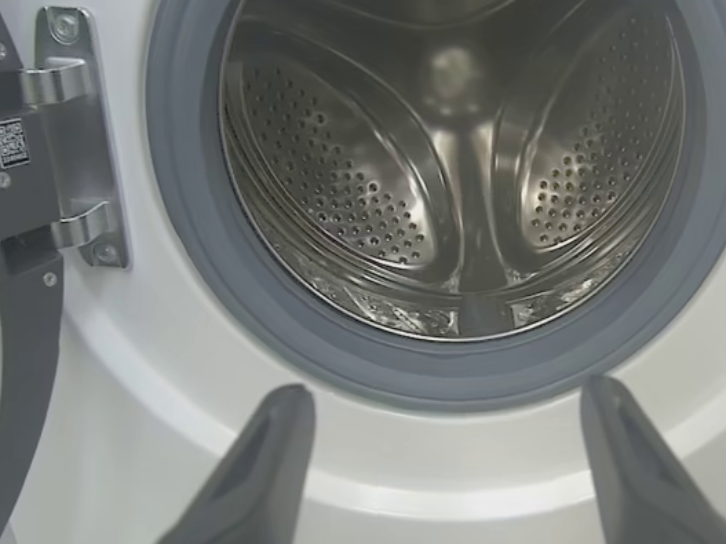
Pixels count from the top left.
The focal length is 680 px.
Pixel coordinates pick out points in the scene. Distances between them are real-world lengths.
Distance between point [453, 131] and point [671, 313] please
Reply in plain English.

The distance is about 364 mm.

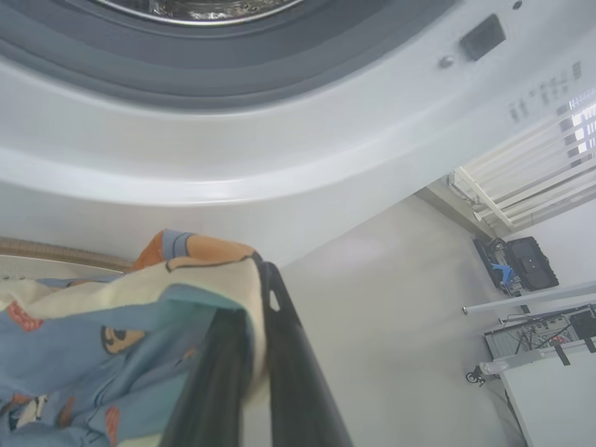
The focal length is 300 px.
Distance between point [557, 215] and point [0, 45] please
Reply in plain English.

The distance is about 2974 mm.

